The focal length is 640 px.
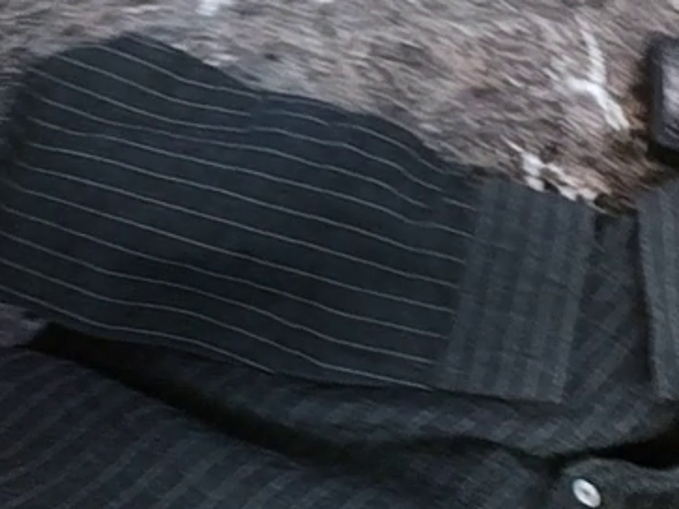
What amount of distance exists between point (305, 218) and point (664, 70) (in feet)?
0.677

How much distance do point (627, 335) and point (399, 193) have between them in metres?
0.117

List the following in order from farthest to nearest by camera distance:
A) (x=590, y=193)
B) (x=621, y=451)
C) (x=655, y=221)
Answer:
(x=590, y=193)
(x=655, y=221)
(x=621, y=451)

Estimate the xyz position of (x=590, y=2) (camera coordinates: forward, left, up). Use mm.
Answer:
(326, -139, 144)

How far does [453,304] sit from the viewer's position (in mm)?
266

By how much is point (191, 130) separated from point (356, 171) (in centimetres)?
7.8

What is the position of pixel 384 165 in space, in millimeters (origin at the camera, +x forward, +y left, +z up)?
(284, -20, 40)

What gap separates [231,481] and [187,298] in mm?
79

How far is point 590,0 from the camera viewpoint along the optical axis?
326 mm

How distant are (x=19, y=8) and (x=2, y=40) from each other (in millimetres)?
23

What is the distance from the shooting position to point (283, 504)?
221 mm

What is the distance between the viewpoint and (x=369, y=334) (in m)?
0.262

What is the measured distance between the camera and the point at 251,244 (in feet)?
0.894

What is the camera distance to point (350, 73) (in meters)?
0.319

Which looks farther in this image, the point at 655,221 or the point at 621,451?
the point at 655,221

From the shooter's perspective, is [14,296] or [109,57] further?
[109,57]

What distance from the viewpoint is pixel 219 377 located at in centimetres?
26.4

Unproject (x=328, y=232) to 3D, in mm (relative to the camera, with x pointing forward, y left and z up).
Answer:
(276, 5, 9)

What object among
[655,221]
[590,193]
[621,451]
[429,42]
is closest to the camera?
[621,451]

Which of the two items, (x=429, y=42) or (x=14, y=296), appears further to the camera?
(x=429, y=42)

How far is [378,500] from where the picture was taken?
221 mm

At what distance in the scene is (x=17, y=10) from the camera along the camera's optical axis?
1.135 ft

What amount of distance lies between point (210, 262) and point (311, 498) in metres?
0.106
